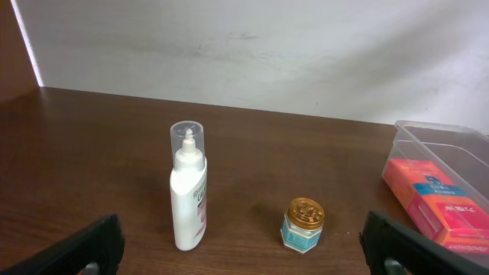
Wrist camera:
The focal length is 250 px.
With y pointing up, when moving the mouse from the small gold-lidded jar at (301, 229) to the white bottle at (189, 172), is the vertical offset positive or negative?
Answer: Positive
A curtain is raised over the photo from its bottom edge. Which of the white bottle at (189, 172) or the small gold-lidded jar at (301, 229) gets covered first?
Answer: The small gold-lidded jar
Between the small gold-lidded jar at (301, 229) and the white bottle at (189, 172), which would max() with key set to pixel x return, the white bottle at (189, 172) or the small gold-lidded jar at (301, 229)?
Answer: The small gold-lidded jar
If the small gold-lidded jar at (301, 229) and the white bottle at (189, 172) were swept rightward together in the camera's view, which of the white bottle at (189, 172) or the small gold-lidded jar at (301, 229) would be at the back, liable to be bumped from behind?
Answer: The white bottle
